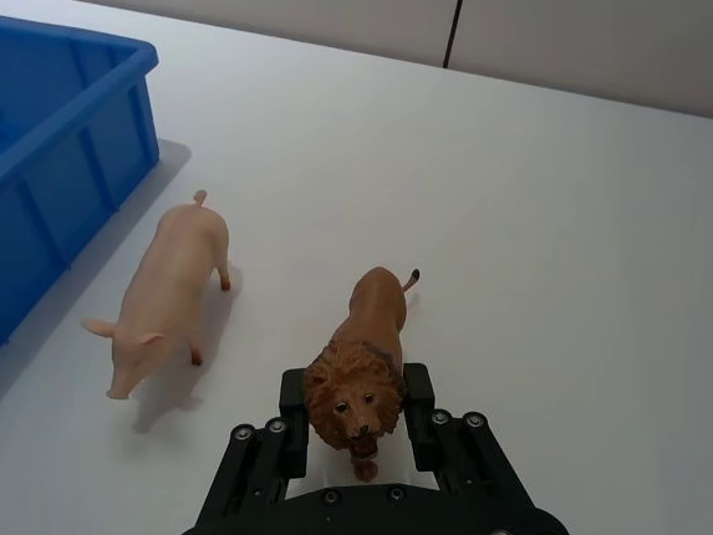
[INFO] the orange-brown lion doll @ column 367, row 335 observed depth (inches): 6
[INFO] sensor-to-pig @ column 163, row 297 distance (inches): 7
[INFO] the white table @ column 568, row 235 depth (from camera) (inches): 12
